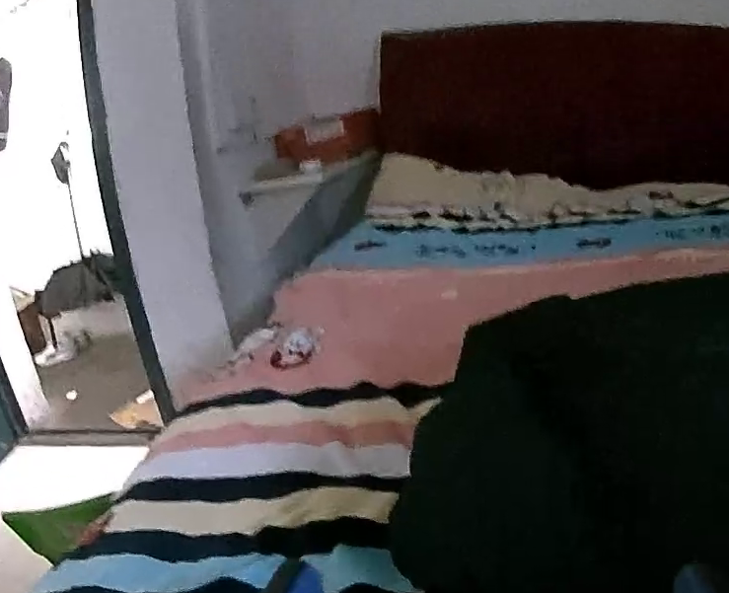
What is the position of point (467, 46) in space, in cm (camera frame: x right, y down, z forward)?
(27.8, -78.4, 176.4)

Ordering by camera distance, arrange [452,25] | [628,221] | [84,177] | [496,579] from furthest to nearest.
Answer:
[84,177] → [452,25] → [628,221] → [496,579]

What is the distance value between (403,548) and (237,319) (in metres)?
1.335

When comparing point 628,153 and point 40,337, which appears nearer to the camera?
point 628,153

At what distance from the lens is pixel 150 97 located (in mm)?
1389

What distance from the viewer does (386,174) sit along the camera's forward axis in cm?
182.6

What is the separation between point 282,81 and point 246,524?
5.319 feet

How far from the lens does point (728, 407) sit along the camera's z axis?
319 mm

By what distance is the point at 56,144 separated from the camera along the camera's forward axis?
2605mm

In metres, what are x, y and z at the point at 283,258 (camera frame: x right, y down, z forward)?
(-0.235, -0.114, 1.747)

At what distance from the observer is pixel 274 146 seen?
1.807 m

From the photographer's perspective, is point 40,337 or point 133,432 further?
point 40,337

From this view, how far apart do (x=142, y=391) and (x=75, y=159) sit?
1210mm

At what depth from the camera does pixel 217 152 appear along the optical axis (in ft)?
4.987

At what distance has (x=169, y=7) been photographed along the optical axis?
1304 millimetres

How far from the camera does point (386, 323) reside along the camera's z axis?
3.080 ft

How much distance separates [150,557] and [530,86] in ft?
5.412

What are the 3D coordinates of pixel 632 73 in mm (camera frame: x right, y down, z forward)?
(762, -709, 1629)

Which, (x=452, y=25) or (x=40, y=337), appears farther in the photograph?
(x=40, y=337)

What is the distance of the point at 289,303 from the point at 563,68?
1.132 meters

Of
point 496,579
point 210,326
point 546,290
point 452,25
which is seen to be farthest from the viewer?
point 452,25

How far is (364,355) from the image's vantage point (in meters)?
0.812

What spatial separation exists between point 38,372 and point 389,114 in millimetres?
1991
